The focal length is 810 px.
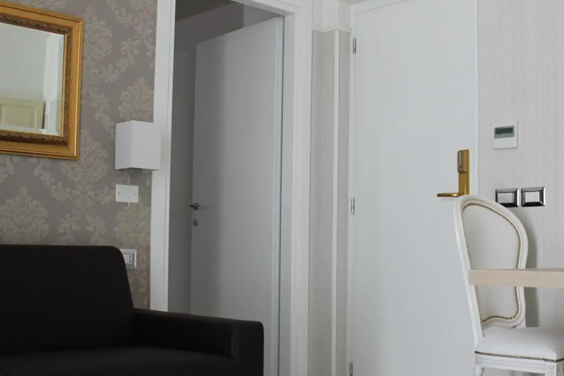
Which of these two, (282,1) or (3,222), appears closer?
(3,222)

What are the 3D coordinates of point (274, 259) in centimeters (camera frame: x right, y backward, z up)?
(-4, -443, -39)

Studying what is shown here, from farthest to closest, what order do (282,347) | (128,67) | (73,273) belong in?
(282,347)
(128,67)
(73,273)

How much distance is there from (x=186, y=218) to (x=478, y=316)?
8.15ft

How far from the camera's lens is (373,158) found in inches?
172

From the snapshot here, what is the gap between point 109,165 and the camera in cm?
360

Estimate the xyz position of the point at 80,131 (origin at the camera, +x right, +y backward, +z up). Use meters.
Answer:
(-0.85, -3.50, 0.24)

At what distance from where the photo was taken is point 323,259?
442 centimetres

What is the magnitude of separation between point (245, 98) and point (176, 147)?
3.21 ft

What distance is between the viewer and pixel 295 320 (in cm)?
430

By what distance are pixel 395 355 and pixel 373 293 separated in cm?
35

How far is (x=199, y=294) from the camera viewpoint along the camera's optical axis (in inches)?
195

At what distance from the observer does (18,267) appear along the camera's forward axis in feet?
9.74

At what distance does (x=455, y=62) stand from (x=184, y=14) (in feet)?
8.09

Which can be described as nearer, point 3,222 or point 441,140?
point 3,222

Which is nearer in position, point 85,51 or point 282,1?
point 85,51

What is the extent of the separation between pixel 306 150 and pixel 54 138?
1460 millimetres

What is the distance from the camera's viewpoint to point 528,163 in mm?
3570

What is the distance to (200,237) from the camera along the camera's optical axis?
4.99m

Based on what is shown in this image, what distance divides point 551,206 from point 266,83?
1.79m

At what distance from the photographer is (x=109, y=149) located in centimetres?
360

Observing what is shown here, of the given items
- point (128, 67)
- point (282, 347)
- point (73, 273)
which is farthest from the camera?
point (282, 347)

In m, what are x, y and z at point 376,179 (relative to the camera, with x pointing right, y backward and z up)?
(0.51, -4.33, 0.05)
